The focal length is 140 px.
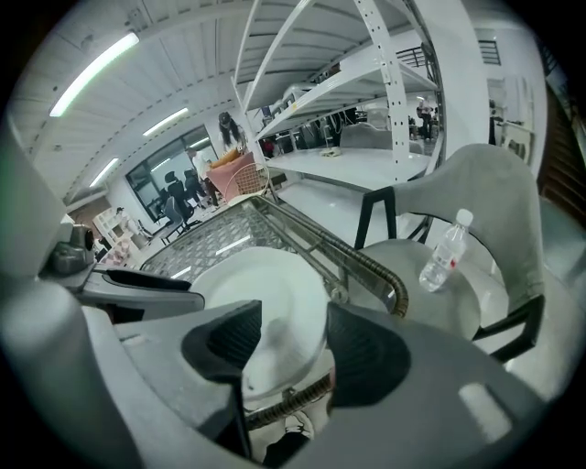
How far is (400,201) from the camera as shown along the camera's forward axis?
0.38m

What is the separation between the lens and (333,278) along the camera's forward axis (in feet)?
0.59

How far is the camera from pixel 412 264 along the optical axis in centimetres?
34.8

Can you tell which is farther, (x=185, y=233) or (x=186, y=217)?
(x=186, y=217)

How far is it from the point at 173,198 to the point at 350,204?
2.40 meters

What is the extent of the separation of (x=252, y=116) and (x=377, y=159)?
518.2cm

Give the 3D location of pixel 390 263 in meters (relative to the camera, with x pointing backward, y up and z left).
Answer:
(-0.382, -0.097, -0.303)

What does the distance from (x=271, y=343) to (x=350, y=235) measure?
952mm

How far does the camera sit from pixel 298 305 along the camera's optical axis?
0.336ft

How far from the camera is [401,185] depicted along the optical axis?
0.36 meters

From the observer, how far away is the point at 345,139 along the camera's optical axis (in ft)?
3.82

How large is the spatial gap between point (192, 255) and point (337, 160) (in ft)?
3.10

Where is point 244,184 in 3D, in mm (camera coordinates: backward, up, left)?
(-1658, 628, 666)

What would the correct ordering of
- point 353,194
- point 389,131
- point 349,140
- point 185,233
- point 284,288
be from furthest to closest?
point 353,194 → point 349,140 → point 389,131 → point 185,233 → point 284,288

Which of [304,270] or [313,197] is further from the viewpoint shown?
[313,197]

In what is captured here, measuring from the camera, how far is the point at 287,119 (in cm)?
87.8

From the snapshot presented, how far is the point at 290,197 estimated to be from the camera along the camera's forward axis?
1807 mm
